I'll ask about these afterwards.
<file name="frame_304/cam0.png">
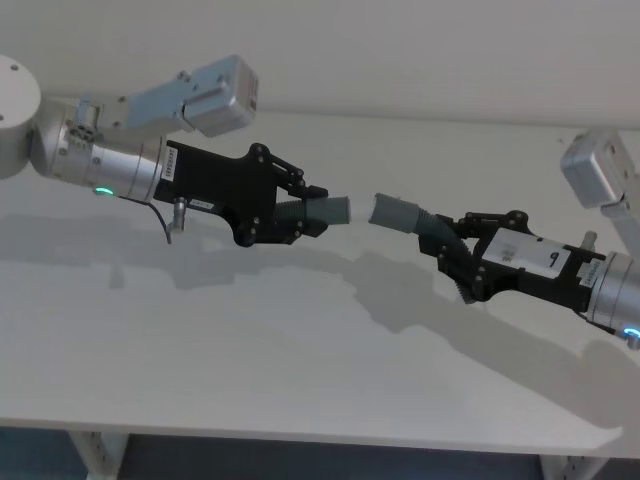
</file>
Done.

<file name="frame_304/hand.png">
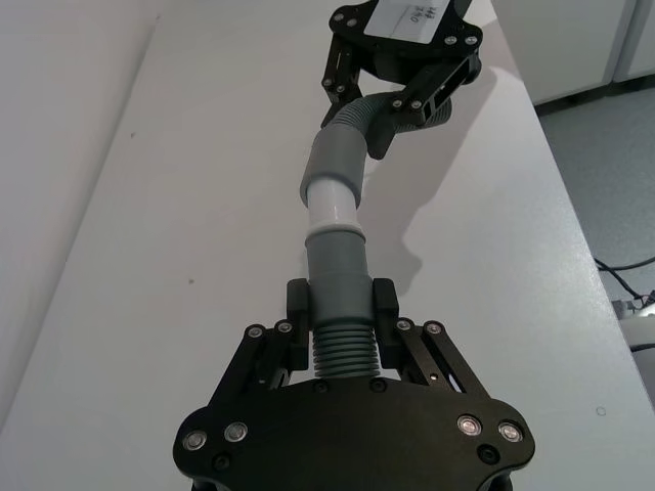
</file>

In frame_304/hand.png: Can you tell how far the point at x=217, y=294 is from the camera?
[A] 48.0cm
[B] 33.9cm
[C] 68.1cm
[B] 33.9cm
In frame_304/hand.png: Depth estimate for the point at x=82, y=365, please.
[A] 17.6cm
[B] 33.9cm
[B] 33.9cm
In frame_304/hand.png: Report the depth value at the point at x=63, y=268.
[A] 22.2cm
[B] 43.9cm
[B] 43.9cm
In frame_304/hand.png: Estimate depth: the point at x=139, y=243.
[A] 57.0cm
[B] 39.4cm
[B] 39.4cm
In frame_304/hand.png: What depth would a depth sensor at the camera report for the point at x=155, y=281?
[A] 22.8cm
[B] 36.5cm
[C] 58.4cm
[B] 36.5cm
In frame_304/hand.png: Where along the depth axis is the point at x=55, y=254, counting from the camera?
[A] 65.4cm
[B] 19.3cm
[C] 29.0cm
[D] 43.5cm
[D] 43.5cm
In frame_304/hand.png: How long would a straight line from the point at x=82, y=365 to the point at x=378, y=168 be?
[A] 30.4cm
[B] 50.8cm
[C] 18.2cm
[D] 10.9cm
[A] 30.4cm
